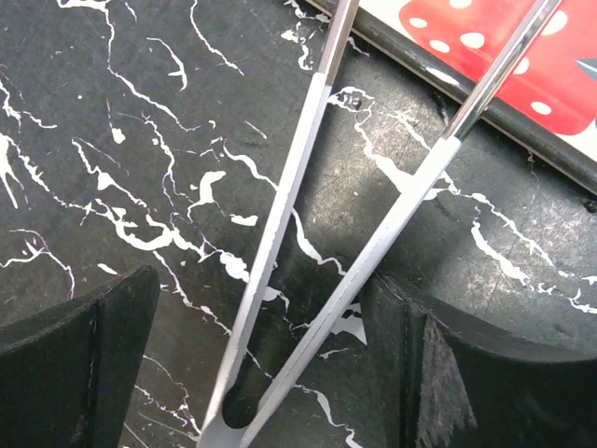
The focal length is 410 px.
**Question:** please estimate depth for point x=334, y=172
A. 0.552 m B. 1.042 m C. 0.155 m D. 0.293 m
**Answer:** C.

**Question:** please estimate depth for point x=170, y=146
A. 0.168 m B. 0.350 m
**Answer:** A.

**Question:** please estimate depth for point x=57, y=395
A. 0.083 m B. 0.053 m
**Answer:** A.

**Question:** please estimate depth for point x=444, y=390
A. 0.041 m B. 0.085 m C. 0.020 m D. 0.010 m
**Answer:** B.

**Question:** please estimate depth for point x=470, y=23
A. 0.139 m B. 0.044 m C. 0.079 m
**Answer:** A.

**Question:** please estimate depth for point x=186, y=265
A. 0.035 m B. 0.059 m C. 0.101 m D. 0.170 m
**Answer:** D.

